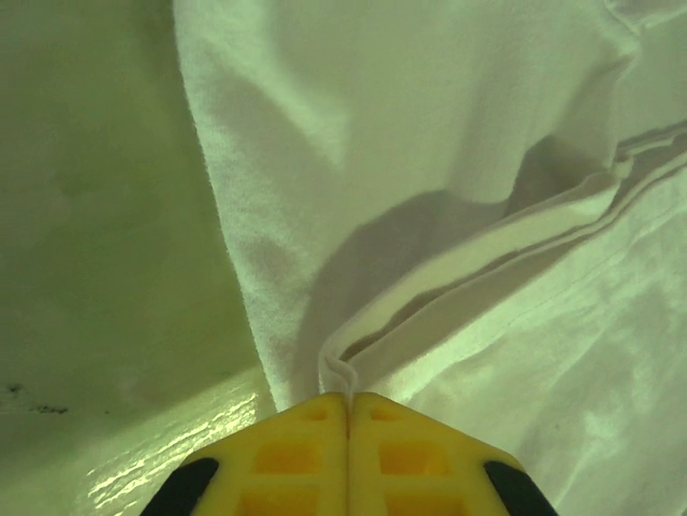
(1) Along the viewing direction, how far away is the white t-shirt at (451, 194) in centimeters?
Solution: approximately 12.0 centimetres
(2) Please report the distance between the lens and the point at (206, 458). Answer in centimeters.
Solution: approximately 6.4 centimetres
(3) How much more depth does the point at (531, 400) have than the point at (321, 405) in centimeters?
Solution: approximately 5.9 centimetres
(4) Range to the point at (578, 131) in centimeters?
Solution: approximately 13.8 centimetres
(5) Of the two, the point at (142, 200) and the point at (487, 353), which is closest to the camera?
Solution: the point at (142, 200)
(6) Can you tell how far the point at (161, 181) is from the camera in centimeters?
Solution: approximately 9.0 centimetres
